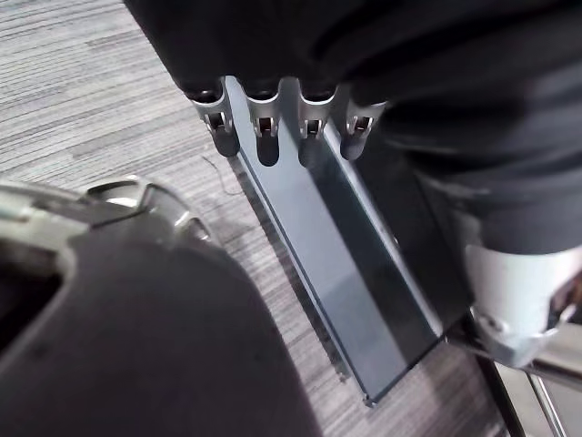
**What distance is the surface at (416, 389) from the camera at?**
0.707 m

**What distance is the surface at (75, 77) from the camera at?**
0.514 m

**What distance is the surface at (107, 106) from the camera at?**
0.529 m

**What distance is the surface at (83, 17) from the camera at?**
0.523 m

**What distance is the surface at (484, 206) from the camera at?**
0.071 m

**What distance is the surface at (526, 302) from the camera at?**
0.087 m

